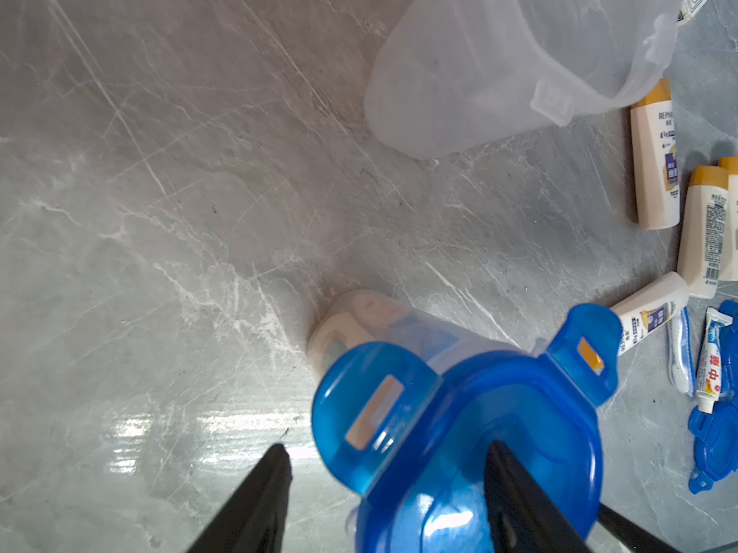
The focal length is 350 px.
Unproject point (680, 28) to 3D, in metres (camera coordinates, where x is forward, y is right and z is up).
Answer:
(0.307, 0.294, 0.219)

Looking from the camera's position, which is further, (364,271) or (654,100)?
(654,100)

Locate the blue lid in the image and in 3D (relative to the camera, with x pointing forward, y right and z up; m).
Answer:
[539, 416], at (0.102, 0.050, -0.039)

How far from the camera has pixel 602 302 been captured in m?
0.31

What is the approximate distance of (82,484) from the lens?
20.1 cm

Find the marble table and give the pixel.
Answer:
[223,427]

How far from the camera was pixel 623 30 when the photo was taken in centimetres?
12.7

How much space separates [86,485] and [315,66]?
0.25 metres

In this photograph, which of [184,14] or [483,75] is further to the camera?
[184,14]

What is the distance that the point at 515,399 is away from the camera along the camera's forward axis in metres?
0.10

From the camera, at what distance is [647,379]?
0.35 metres

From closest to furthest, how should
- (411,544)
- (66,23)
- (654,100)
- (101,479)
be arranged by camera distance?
(411,544), (66,23), (101,479), (654,100)

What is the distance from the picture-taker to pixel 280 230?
21.5cm

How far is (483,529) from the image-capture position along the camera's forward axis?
10.0cm

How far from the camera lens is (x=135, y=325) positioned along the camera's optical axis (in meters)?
0.20

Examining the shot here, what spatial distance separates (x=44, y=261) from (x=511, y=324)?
0.30m

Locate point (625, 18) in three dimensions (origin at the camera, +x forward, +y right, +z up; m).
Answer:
(0.126, 0.099, 0.093)

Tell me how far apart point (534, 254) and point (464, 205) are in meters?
0.08

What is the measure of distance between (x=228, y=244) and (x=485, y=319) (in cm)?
19.0
